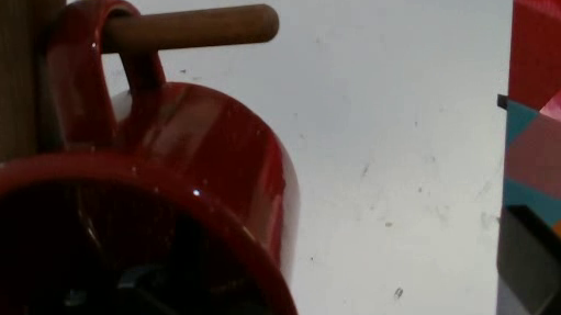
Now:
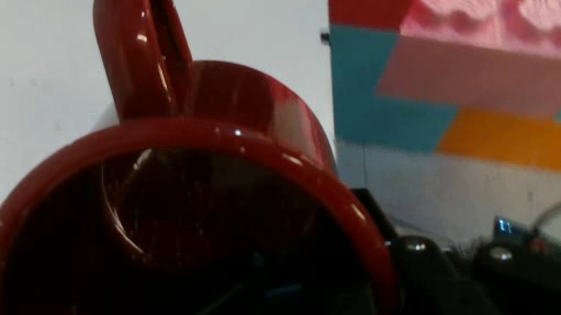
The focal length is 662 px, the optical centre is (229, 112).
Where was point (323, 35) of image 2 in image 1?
[500, 100]
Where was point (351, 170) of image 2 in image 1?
hidden
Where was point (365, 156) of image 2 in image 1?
hidden
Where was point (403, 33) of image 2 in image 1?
[542, 112]
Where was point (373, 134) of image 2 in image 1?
hidden
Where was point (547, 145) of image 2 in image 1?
out of view
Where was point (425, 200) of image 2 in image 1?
[504, 290]
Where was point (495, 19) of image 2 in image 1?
out of view
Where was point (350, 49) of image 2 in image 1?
hidden
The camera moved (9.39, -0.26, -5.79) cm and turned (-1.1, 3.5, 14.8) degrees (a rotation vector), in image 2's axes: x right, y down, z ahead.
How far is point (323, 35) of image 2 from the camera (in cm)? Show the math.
In image 1: (500, 100)
Lens distortion: small
Corrected for the turn = (500, 100) rotated by (1.1, -3.5, -14.8) degrees = (441, 26)
Shift in x = 441 - 323 = 118 px
Pixels from centre = 441 - 229 = 212 px
Depth = (focal length · move right - pixels from centre · move ahead) / shift = (662 · 9.39 - 212 · (-5.79)) / 118 = (6216.18 - (-1227.48)) / 118 = 7443.66 / 118 = 63.1 cm
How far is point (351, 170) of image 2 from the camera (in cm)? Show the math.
In image 1: hidden, so can't triangulate
Depth by eye ≈ 122.1 cm
